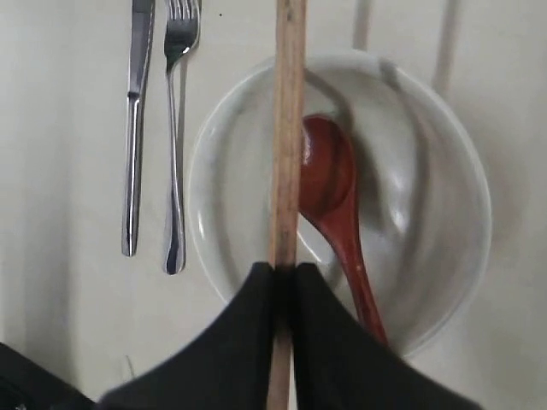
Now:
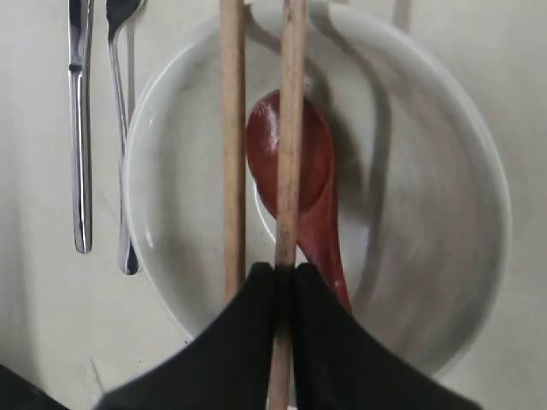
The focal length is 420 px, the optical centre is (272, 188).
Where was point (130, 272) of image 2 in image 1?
[170, 272]
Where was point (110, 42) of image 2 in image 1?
[168, 74]
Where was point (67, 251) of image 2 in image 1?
[113, 255]
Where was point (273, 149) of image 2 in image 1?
[308, 160]
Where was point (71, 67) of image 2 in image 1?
[129, 93]
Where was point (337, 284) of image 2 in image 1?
[360, 267]
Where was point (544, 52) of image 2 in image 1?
[523, 87]
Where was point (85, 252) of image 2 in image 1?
[130, 255]
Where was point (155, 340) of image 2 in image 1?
[191, 334]
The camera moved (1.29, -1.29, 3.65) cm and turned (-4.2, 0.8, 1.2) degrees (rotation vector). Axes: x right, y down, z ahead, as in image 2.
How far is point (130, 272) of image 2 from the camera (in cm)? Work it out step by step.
Match in image 1: (170, 272)
Lens distortion: small
With the camera's turn undone = (170, 272) rotated by (4.2, -0.8, -1.2) degrees = (166, 243)
Disparity in x = 166 - 130 = 36 px
Pixels from centre = 166 - 272 = -106 px
Depth = (focal length * move right - pixels from centre * move ahead) / disparity = (420 * 1.29 - (-106) * 3.65) / 36 = (541.8 - (-386.9)) / 36 = 928.7 / 36 = 25.8 cm
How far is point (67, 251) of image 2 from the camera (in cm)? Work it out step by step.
Match in image 1: (113, 255)
Lens distortion: small
With the camera's turn undone = (113, 255) rotated by (4.2, -0.8, -1.2) degrees = (109, 227)
Disparity in x = 109 - 67 = 42 px
Pixels from centre = 109 - 272 = -163 px
Depth = (focal length * move right - pixels from centre * move ahead) / disparity = (420 * 1.29 - (-163) * 3.65) / 42 = (541.8 - (-594.95)) / 42 = 1136.75 / 42 = 27.1 cm
